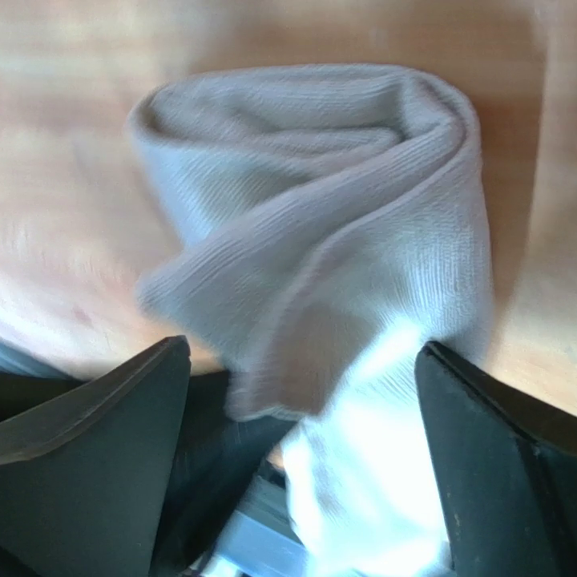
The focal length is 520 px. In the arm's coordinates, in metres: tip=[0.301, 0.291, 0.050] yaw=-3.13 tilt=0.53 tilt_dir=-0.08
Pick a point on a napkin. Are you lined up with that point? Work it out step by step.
Napkin: pixel (329, 204)
Going straight down, the gripper lands at: (306, 341)
Offset right in the picture ≈ 0.002 m
Offset up in the picture ≈ 0.044 m
Picture right, in the arm's axes = (cos(yaw), sin(yaw)) = (cos(-3.13), sin(-3.13)) = (-1.000, -0.012)
Picture up, in the arm's axes = (-sin(yaw), cos(yaw)) = (0.012, -1.000)
Move = offset right × picture right + offset up × picture up = 0.002 × (-1.000, -0.012) + 0.044 × (0.012, -1.000) = (-0.001, -0.044) m
Target = tip + move = (0.301, 0.291) + (-0.001, -0.044) = (0.300, 0.247) m
Length of the move = √((-0.001)² + (-0.044)²) = 0.044 m
Lined up (within 0.02 m)? 0.044 ≥ 0.02, so no
